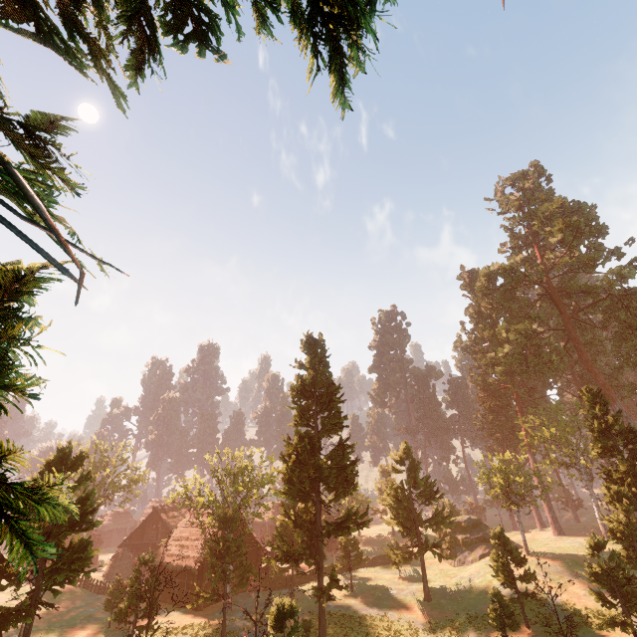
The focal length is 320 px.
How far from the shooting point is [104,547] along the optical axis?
2539 inches

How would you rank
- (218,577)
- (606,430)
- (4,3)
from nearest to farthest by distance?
(4,3), (218,577), (606,430)

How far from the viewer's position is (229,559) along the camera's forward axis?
25719 millimetres

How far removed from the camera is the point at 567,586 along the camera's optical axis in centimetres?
2789

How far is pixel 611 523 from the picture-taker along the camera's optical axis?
23875 mm

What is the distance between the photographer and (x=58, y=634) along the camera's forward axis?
86.4ft

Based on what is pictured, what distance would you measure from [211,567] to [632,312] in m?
55.7

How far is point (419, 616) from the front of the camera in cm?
2798

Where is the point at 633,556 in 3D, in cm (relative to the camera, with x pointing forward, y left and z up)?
(2184, -2160, -1635)

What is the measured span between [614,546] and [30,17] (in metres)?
56.7

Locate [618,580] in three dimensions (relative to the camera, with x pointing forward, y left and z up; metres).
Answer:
(19.25, -18.14, -15.85)

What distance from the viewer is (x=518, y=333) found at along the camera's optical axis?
1758 inches

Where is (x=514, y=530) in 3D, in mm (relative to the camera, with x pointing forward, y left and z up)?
(56219, -34522, -37508)

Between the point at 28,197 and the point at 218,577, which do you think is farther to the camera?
the point at 218,577

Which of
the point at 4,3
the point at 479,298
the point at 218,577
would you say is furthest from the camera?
the point at 479,298

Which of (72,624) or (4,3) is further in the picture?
(72,624)

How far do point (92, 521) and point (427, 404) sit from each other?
226 ft

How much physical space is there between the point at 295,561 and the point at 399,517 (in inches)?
607

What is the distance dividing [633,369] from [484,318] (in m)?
19.4

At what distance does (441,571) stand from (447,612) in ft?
34.2

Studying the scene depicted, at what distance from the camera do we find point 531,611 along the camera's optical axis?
82.0ft

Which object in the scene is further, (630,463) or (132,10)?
(630,463)

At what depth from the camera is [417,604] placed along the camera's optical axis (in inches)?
1174
